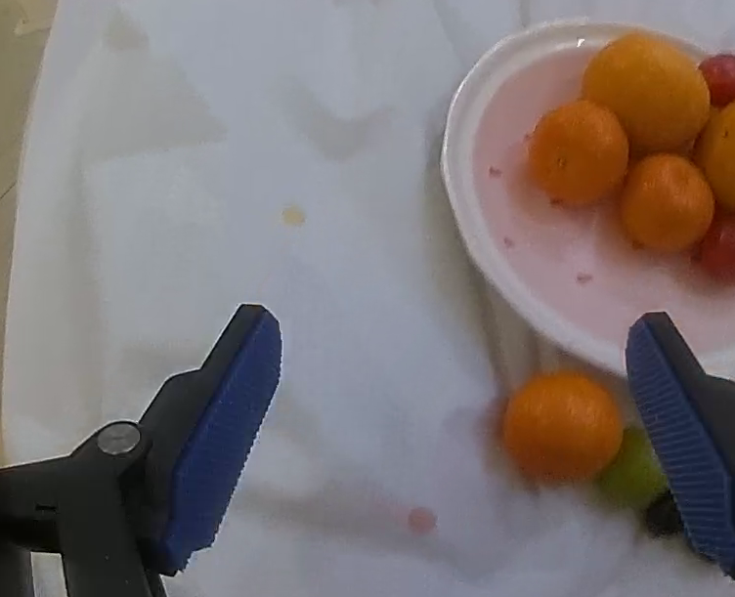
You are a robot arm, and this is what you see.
**Question:** I need to know which of the green fruit and the spot at (x=458, y=187) is farther from the camera.
**Answer:** The spot at (x=458, y=187).

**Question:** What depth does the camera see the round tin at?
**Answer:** No round tin visible.

**Question:** Tell me the distance from the viewpoint to the spot at (x=356, y=234).
**Answer:** 24.3 cm.

**Question:** Is distance camera to the spot at (x=46, y=335) smaller than 16 cm? Yes or no?
**Answer:** No.

**Question:** distance camera the loose mandarin
**Answer:** 19.8 cm.

